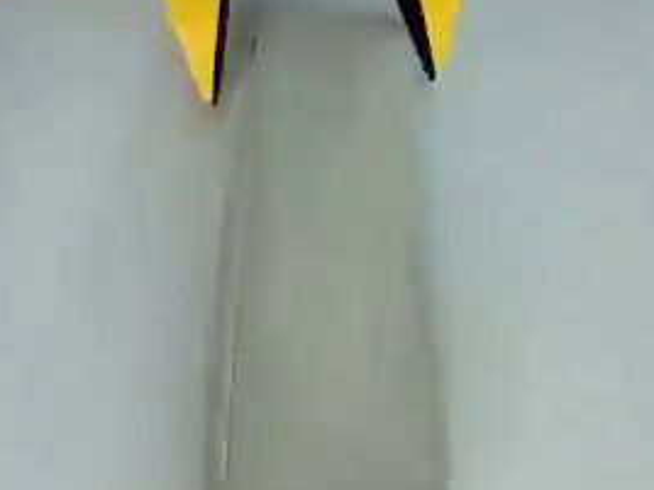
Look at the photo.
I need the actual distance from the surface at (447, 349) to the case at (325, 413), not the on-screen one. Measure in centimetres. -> That's roughly 5.2 centimetres.
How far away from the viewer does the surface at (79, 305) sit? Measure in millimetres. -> It's 157 millimetres away.
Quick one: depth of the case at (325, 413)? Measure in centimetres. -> Around 11.5 centimetres.
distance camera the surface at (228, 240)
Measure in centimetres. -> Its depth is about 17.0 centimetres.
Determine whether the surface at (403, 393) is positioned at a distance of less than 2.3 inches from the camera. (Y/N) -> N
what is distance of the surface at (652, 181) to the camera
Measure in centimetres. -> 19.4 centimetres, roughly.
